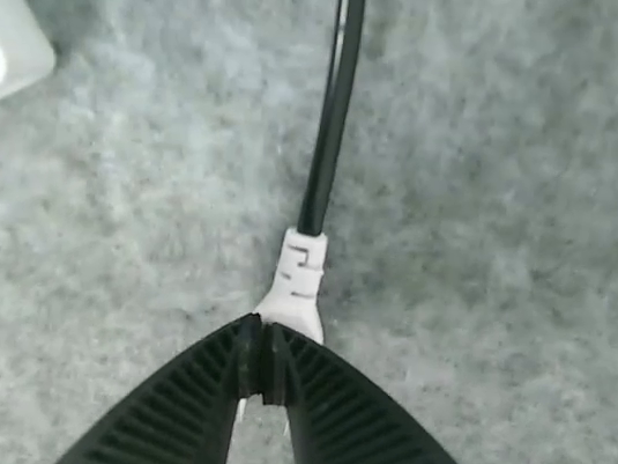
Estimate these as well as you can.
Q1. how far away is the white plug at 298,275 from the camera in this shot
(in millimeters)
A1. Roughly 117mm from the viewpoint.

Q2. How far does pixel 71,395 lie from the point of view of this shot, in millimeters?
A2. Approximately 138mm.

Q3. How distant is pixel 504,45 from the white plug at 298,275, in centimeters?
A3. 6.2cm

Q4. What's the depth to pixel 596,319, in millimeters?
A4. About 125mm.

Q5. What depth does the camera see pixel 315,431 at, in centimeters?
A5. Depth: 9.3cm.

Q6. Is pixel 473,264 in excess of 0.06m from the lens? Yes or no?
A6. yes

